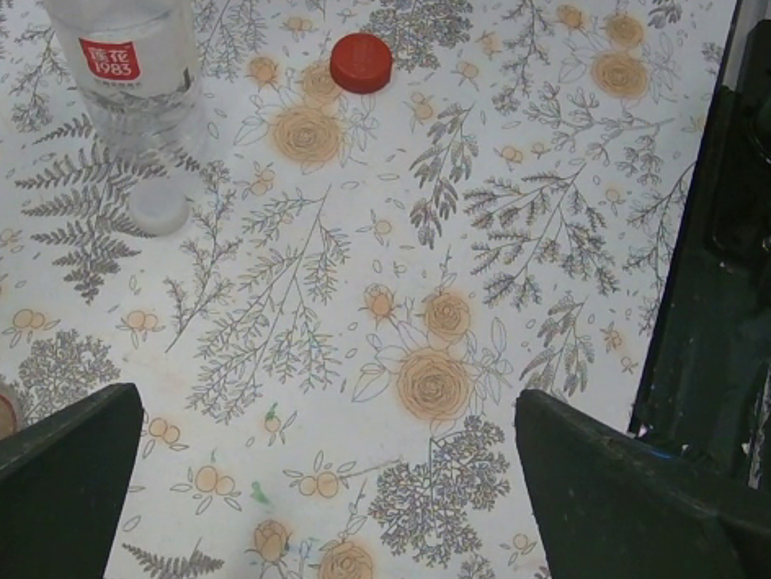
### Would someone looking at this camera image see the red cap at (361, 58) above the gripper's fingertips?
Yes.

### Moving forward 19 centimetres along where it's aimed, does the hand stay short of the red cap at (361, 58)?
Yes.

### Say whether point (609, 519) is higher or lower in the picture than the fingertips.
Lower.

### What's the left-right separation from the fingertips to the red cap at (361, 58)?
1.8 centimetres to the right.

